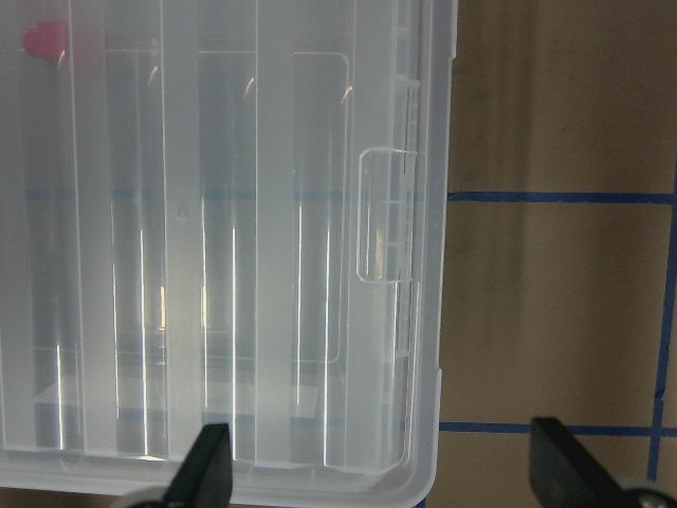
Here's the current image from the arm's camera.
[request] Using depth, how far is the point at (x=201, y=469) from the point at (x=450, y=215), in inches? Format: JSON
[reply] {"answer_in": 15.9}
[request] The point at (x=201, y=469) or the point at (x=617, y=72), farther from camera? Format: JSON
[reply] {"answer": "point at (x=617, y=72)"}
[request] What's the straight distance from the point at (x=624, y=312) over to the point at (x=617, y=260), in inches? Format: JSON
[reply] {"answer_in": 2.1}
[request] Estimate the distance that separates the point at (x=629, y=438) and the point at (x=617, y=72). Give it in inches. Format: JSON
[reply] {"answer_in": 14.4}
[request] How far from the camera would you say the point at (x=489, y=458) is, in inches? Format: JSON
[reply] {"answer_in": 20.2}
